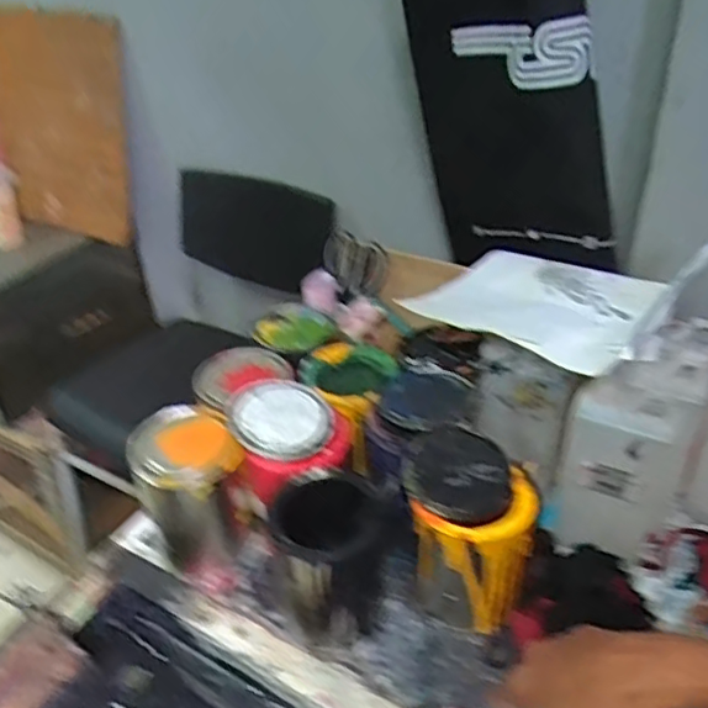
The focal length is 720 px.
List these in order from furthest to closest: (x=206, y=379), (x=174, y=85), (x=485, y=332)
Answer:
(x=174, y=85), (x=206, y=379), (x=485, y=332)

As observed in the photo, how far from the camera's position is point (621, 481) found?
2.213 feet

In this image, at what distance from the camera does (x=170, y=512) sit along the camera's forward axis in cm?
72.2

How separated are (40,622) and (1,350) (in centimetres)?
73.7

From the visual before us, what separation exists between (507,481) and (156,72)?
1167mm

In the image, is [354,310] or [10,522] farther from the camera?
[10,522]

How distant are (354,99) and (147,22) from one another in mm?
467

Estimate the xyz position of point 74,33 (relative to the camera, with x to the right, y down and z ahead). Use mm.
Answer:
(-459, -526, 1175)

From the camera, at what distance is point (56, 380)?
137.2 centimetres

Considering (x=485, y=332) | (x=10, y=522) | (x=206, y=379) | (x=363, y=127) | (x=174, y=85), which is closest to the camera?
(x=485, y=332)

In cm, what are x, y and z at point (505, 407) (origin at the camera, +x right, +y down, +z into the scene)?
(15.6, 5.6, 74.0)

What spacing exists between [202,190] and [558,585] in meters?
0.835

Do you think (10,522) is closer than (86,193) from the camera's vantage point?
No

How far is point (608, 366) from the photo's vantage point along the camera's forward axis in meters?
0.628

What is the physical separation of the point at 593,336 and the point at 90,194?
999mm

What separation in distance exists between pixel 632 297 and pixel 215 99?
0.988m

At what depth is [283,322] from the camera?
876mm

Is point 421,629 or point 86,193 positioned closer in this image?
point 421,629

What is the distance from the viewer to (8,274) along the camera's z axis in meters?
1.263

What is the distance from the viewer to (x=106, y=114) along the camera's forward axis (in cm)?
124.5

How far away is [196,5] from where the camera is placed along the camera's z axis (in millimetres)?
1290

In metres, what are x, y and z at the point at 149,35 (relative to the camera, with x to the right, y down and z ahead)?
(-0.388, -0.607, 1.361)

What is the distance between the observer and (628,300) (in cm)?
73.5
